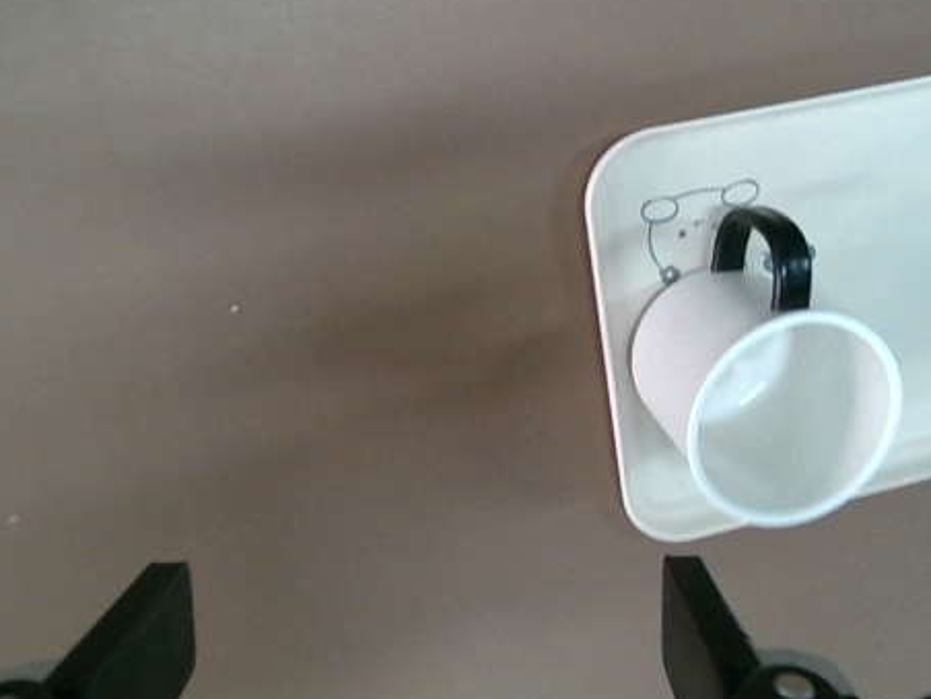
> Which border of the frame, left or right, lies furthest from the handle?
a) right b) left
b) left
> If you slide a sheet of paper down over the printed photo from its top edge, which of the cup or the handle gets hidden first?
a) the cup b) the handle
b) the handle
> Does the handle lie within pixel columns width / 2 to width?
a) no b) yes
b) yes
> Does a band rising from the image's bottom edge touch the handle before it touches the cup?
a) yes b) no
b) no
